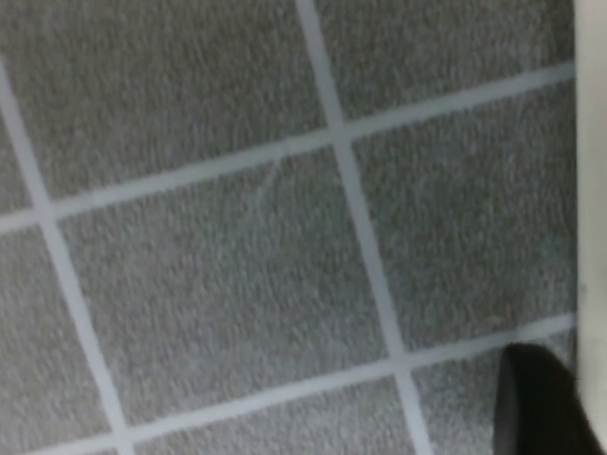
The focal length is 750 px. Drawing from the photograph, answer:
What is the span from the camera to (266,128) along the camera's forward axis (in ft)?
0.385

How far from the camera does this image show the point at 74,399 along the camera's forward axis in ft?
0.422

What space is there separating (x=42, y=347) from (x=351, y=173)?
0.191 feet

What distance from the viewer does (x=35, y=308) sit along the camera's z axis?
0.126 m

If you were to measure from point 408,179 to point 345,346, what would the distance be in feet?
0.096

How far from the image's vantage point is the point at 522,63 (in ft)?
0.370

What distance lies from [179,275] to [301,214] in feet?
0.072

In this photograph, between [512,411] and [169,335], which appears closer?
[512,411]

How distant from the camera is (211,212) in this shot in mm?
120

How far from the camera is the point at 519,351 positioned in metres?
0.106

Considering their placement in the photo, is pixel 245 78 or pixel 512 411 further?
pixel 245 78

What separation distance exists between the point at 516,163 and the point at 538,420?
1.71 inches

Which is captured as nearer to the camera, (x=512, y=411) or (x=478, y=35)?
(x=512, y=411)

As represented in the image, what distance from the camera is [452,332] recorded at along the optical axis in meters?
0.122

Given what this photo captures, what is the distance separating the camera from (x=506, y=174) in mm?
116

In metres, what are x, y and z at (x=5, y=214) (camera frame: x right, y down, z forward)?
(-0.047, -0.002, 0.123)

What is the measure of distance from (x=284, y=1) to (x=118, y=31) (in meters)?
0.025

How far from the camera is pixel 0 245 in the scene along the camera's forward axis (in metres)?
0.124

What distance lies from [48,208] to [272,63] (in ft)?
0.139

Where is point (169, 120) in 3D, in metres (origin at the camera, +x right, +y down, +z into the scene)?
(-0.021, -0.017, 0.118)

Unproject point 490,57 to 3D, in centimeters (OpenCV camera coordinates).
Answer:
(2.8, -2.6, 11.3)
